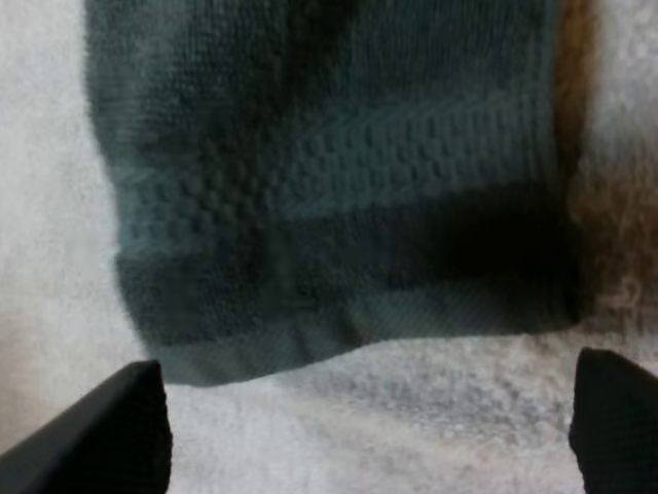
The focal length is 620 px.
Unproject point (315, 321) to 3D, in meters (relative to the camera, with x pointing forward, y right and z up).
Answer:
(0.198, -0.007, -0.021)

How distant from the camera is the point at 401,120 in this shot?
0.166 metres

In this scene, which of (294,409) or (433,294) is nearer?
(433,294)

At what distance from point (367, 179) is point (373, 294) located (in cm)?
3.6

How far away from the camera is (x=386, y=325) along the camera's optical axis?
193 mm

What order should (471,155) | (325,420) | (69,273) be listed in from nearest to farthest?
1. (471,155)
2. (325,420)
3. (69,273)

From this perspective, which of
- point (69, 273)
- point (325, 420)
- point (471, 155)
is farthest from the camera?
point (69, 273)

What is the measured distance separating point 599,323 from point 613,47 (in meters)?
0.071

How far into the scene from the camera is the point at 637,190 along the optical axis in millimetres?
157

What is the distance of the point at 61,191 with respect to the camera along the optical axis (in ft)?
1.203

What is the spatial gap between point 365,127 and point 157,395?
97mm

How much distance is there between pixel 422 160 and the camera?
165mm

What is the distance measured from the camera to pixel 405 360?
0.705ft

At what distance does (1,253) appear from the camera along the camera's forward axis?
1.428ft

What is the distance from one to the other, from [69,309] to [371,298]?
257 millimetres

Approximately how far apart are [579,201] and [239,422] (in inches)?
7.20

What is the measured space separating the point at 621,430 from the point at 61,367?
1.235ft

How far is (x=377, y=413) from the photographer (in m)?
0.227

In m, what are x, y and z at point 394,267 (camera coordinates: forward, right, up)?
(0.180, 0.017, -0.003)

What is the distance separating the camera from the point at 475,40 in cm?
15.4

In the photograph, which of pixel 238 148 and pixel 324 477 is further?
pixel 324 477

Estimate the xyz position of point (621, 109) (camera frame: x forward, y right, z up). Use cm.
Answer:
(15.8, 7.1, 3.7)

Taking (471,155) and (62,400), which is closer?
(471,155)
